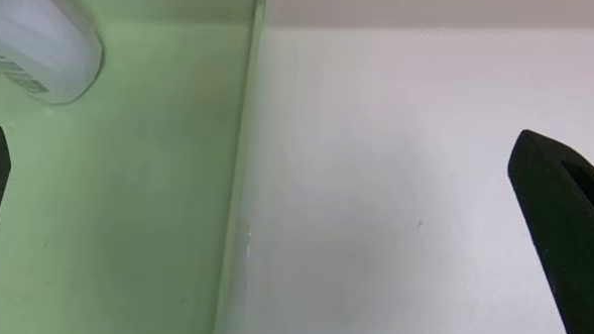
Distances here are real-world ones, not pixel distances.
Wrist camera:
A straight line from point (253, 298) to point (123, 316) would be 51mm long.
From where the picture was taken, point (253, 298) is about 245mm away.
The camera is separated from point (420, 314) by 239mm.
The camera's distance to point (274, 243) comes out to 251mm.
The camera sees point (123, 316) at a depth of 245mm.
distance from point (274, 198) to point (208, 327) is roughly 56mm
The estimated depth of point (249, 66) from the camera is 265mm.
